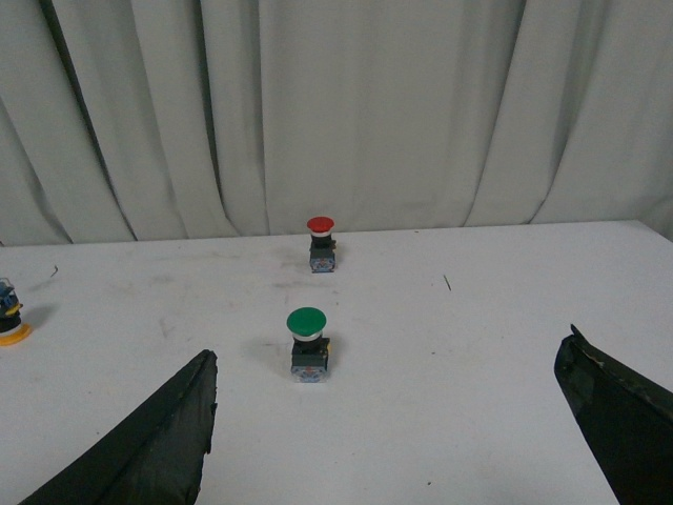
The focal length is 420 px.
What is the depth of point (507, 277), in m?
0.587
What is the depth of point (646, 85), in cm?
57.7
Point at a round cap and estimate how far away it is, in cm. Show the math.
Location: (307, 321)
Opposite edges: (287, 321), (325, 321)
Apparent size = 325 − 287 = 38 px
True size ≈ 3.6 cm
Depth = focal length × true size ÷ apparent size = 420 × 3.6 ÷ 38 = 39.8 cm
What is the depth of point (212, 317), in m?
0.528
